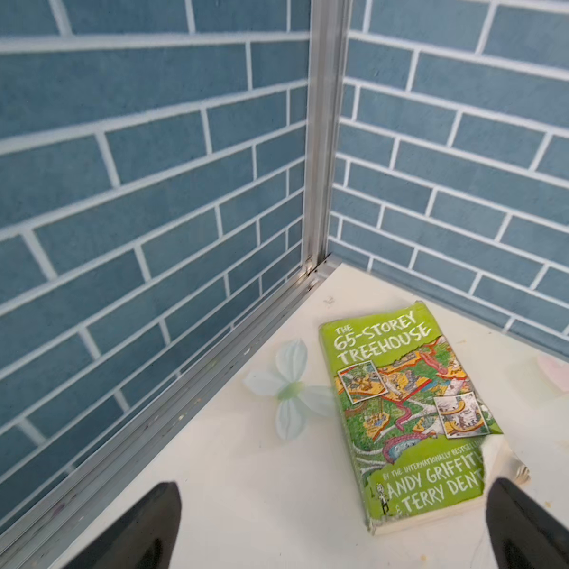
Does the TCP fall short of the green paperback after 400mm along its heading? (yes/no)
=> no
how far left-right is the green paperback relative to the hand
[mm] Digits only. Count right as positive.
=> +70
